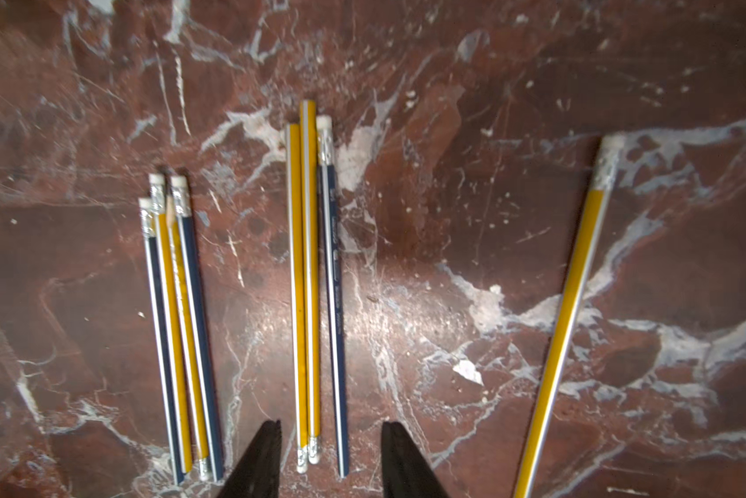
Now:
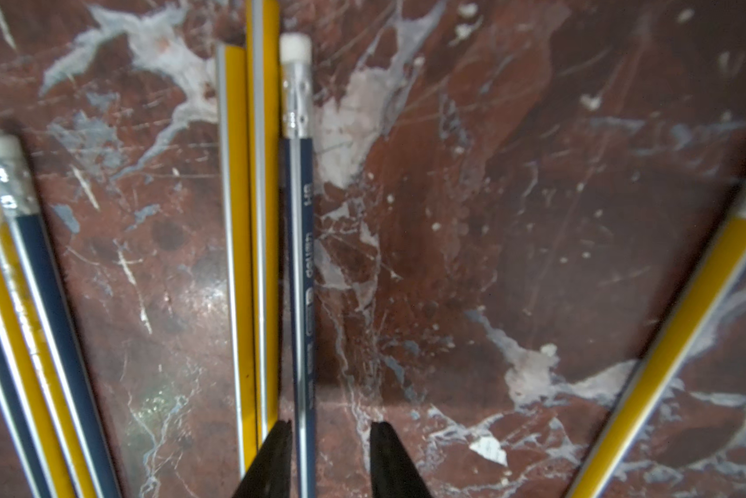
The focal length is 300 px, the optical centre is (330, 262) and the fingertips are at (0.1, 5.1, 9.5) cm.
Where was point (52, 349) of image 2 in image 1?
[190, 296]
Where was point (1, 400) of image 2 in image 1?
[157, 335]
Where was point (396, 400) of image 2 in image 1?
[396, 331]
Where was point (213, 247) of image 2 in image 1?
[281, 230]
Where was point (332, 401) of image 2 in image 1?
[354, 333]
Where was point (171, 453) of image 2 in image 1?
[250, 376]
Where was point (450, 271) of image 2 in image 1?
[420, 237]
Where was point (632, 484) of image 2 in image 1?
[586, 402]
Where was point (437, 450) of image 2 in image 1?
[430, 371]
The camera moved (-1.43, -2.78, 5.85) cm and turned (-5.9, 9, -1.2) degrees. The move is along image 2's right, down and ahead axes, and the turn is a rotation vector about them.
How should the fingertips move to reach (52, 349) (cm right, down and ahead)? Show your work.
Match in image 1: (190, 296)
Lens distortion: small
Without the rotation = (190, 296) rotated by (5.9, -9, 1.2) degrees = (128, 263)
Parallax in y = 263 - 349 = -86 px
Pixels from centre = 263 - 262 = 1 px
Depth = (focal length · move down - pixels from centre · move ahead) / parallax = (300 · (-2.78) - 1 · 5.85) / (-86) = (-834 - 5.85) / (-86) = -839.85 / (-86) = 9.8 cm
Right of the camera = (x - centre x) · depth / focal length = (52 - 330) · 9.8 / 300 = -9.1 cm
Down from the camera = (y - centre y) · depth / focal length = (349 - 262) · 9.8 / 300 = 2.8 cm
Offset = (right, down, depth) - fingertips = (-9.1, 2.8, 9.8) - (0.1, 5.1, 9.5) = (-9.2, -2.3, 0.3) cm
If I closed now, would that point be between the fingertips? no
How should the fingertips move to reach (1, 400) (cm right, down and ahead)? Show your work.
Match in image 1: (157, 335)
Lens distortion: small
Without the rotation = (157, 335) rotated by (5.9, -9, 1.2) degrees = (90, 305)
Parallax in y = 305 - 400 = -95 px
Pixels from centre = 305 - 262 = 43 px
Depth = (focal length · move down - pixels from centre · move ahead) / parallax = (300 · (-2.78) - 43 · 5.85) / (-95) = (-834 - 251.55) / (-95) = -1085.55 / (-95) = 11.4 cm
Right of the camera ≈ -12.6 cm
Down from the camera ≈ 5.0 cm
Offset = (right, down, depth) - fingertips = (-12.6, 5.0, 11.4) - (0.1, 5.1, 9.5) = (-12.7, -0.1, 1.9) cm
If I closed now, would that point be between the fingertips? no
